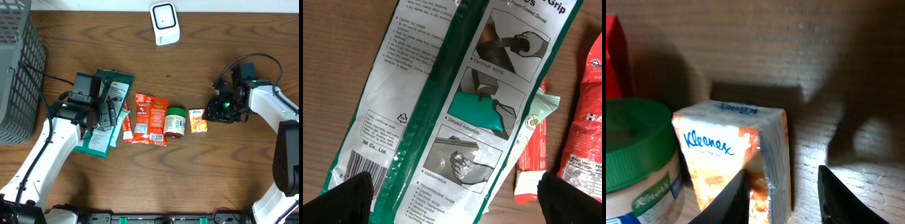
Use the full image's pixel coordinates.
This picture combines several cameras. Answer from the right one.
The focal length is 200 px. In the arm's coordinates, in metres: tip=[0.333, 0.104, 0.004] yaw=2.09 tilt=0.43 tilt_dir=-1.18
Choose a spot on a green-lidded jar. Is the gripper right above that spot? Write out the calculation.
Green-lidded jar: pixel (624, 140)
Spot straight below the gripper: (782, 179)
Gap right in the picture ≈ -0.078 m
Gap up in the picture ≈ 0.016 m
Picture right, in the arm's axes = (cos(yaw), sin(yaw)) = (cos(2.09), sin(2.09)) = (-0.496, 0.868)
Picture up, in the arm's axes = (-sin(yaw), cos(yaw)) = (-0.868, -0.496)
Move = gap right × picture right + gap up × picture up = -0.078 × (-0.496, 0.868) + 0.016 × (-0.868, -0.496) = (0.025, -0.076) m
New position = tip + move = (0.333, 0.104) + (0.025, -0.076) = (0.358, 0.028) m
Length of the move = √(0.025² + (-0.076)²) = 0.080 m
Lined up (within 0.02 m)? 0.080 ≥ 0.02, so no
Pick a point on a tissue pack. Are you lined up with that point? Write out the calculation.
Tissue pack: pixel (734, 146)
Spot straight below the gripper: (782, 179)
Gap right in the picture ≈ -0.019 m
Gap up in the picture ≈ 0.019 m
Picture right, in the arm's axes = (cos(yaw), sin(yaw)) = (cos(2.09), sin(2.09)) = (-0.496, 0.868)
Picture up, in the arm's axes = (-sin(yaw), cos(yaw)) = (-0.868, -0.496)
Move = gap right × picture right + gap up × picture up = -0.019 × (-0.496, 0.868) + 0.019 × (-0.868, -0.496) = (-0.007, -0.026) m
New position = tip + move = (0.333, 0.104) + (-0.007, -0.026) = (0.326, 0.078) m
Length of the move = √((-0.007)² + (-0.026)²) = 0.027 m
Lined up (within 0.02 m)? 0.027 ≥ 0.02, so no
